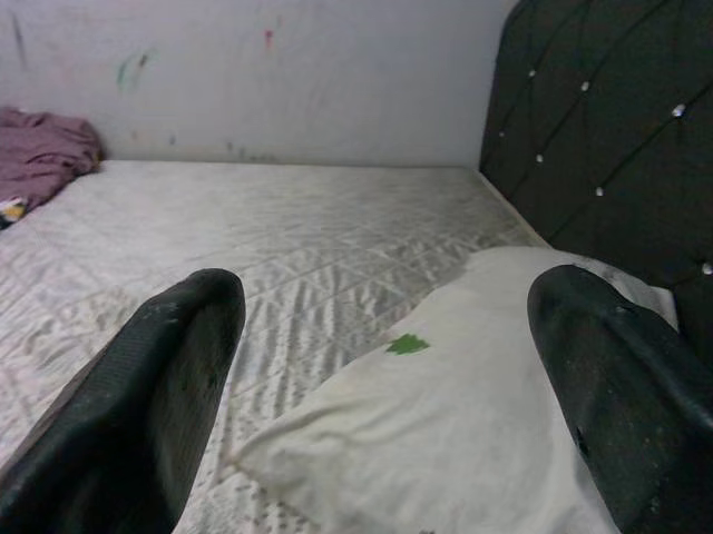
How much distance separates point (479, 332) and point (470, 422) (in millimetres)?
121

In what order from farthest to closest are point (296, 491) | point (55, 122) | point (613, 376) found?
point (55, 122)
point (296, 491)
point (613, 376)

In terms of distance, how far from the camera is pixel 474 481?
1.165 ft

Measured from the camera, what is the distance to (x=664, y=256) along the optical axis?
685 millimetres

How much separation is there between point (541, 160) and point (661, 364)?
43.32 inches

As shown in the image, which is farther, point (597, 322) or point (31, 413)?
point (31, 413)

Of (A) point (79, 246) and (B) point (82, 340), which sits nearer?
(B) point (82, 340)

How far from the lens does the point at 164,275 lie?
855 millimetres

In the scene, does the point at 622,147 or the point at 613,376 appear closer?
the point at 613,376

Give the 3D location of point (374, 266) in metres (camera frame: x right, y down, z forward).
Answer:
(0.026, 0.000, 0.916)

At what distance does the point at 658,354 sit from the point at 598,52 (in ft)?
3.198

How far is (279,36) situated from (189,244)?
2.367 feet

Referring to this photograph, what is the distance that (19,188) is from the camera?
44.39 inches

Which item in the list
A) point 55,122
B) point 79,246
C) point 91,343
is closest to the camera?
point 91,343

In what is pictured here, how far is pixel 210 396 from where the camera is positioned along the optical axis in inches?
3.43

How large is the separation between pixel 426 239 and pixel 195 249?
0.497 metres

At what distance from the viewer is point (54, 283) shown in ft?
2.686

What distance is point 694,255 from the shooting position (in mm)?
633

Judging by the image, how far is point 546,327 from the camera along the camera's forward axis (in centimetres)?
9.7

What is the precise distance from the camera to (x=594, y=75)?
86.5 centimetres

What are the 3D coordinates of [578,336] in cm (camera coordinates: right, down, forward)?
(4.0, 1.3, 8.4)

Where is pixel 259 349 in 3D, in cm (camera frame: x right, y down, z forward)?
(-15.3, 12.4, 68.2)

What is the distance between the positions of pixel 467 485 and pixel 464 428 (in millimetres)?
47
